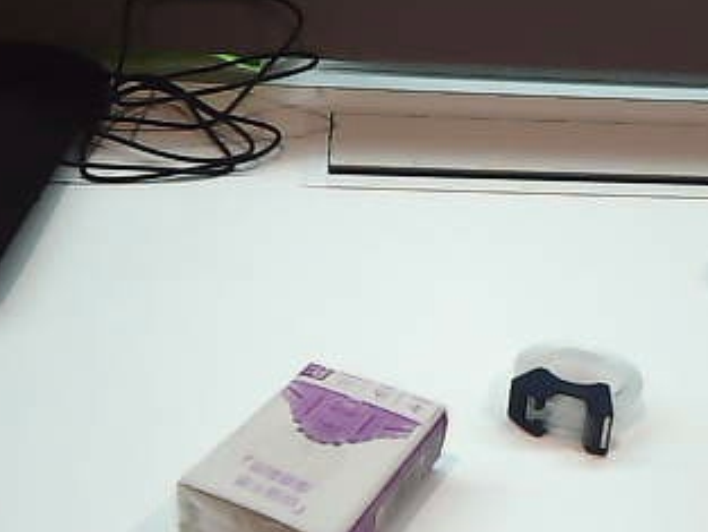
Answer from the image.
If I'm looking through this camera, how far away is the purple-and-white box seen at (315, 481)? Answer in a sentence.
The purple-and-white box seen at (315, 481) appears at a camera distance of 29.8 cm.
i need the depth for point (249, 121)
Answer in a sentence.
Along the camera's viewing axis, point (249, 121) is 60.3 cm out.
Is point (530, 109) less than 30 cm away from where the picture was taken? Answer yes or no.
no
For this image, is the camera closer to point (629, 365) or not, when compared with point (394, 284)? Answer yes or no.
yes
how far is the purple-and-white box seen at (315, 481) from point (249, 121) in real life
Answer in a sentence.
The Euclidean distance from point (249, 121) to the purple-and-white box seen at (315, 481) measures 34.1 cm.
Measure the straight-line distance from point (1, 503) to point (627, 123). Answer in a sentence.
In the real scene, point (1, 503) and point (627, 123) are separated by 44.6 cm, point to point.
